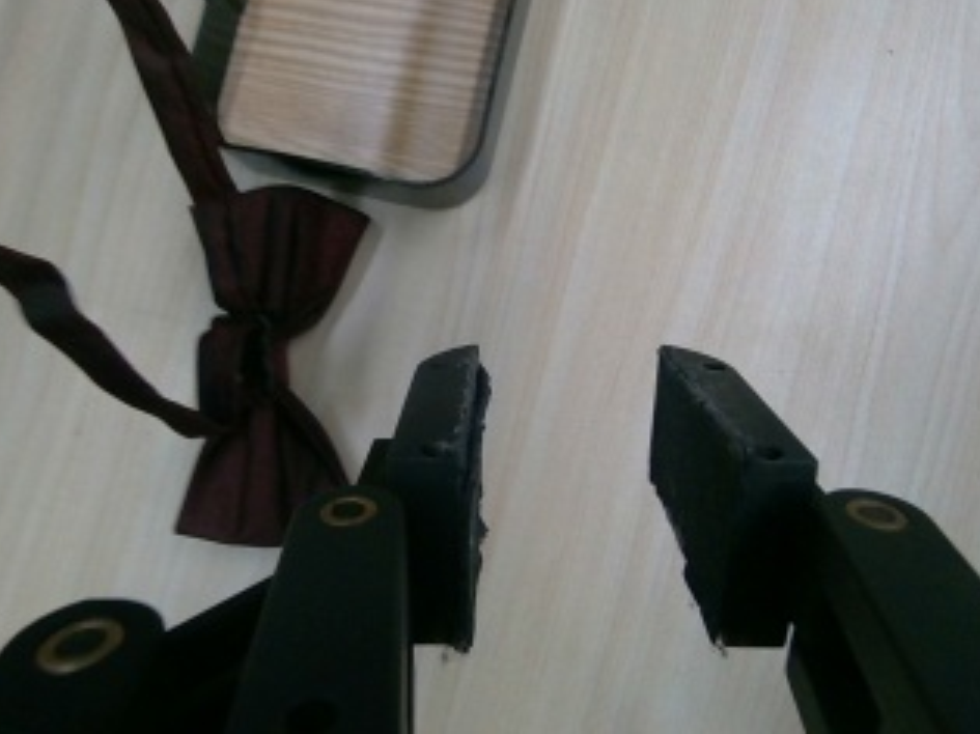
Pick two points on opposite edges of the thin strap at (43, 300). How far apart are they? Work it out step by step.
Real span ≈ 1.3 cm
Endpoints: (28, 325), (62, 273)
Span in pixels = √((62 - 28)² + (325 - 273)²) = 62 px
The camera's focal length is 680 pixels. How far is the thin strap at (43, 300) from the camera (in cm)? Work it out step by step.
Depth = focal length × real span / span in pixels = 680 × 1.3 / 62 = 14.3 cm
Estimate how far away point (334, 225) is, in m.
0.229
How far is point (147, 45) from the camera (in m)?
0.160
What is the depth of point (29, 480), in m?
0.242
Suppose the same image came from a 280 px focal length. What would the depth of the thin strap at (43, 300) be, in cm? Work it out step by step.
Depth = focal length × real span / span in pixels = 280 × 1.3 / 62 = 5.9 cm
